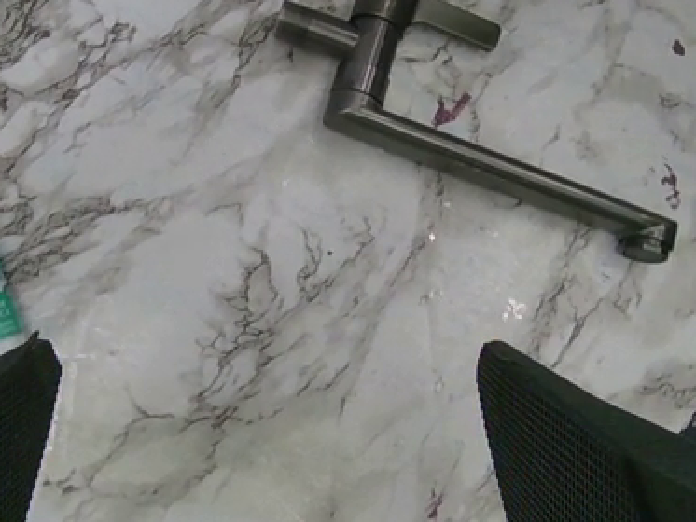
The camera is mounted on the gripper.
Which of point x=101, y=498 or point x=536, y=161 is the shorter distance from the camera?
Point x=101, y=498

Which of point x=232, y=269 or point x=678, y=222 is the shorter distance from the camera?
Point x=232, y=269

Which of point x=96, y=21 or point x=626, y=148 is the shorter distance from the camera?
Point x=96, y=21

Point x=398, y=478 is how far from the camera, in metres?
0.362 m

